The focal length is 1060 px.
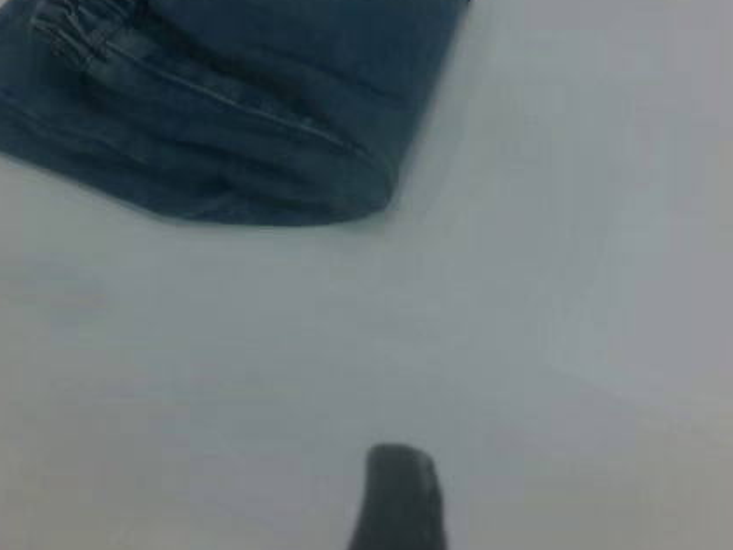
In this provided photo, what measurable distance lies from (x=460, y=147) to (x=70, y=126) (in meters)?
0.216

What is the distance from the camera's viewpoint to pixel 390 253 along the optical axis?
1.815 ft

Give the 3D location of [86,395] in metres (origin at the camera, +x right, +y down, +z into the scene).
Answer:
(-0.131, 0.057, 0.492)

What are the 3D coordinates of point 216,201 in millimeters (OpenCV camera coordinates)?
(-79, -39, 551)

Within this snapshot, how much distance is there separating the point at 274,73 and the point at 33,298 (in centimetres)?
16.9

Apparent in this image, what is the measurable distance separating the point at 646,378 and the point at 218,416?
0.668 feet

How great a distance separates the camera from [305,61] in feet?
1.829

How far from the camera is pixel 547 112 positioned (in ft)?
2.046

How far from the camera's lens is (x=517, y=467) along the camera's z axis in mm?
487

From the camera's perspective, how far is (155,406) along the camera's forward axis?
491mm

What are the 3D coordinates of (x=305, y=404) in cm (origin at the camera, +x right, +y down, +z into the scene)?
(-2.9, 6.1, 49.7)

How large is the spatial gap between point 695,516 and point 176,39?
347 mm

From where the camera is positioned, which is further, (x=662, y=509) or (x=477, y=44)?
(x=477, y=44)

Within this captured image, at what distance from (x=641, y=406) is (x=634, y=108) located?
20.0 centimetres

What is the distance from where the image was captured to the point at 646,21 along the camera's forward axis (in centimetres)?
67.9

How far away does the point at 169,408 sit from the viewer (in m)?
0.491

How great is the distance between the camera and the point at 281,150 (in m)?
0.542

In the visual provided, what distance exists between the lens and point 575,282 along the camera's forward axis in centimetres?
55.0

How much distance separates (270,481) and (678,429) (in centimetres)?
18.9
